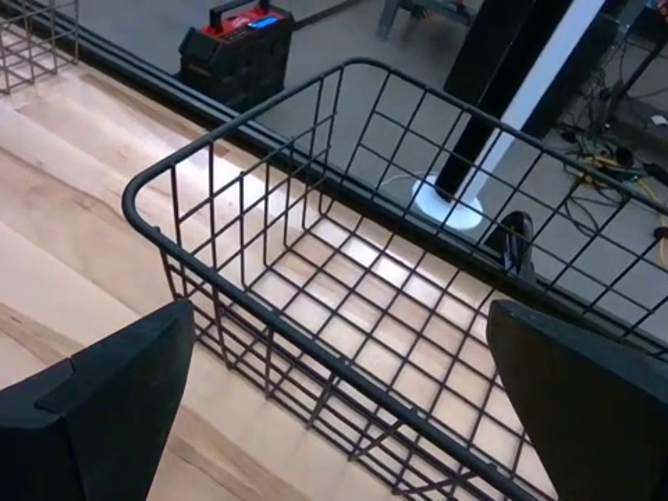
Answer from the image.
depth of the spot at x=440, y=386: 0.296 m
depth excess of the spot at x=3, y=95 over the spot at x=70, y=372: 0.308 m
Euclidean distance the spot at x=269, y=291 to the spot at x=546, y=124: 2.405 m
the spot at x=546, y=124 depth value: 2.334 m
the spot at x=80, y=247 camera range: 0.296 m
